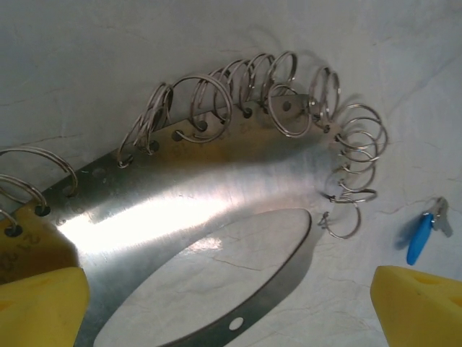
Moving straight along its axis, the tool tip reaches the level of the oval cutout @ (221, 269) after 3 centimeters.
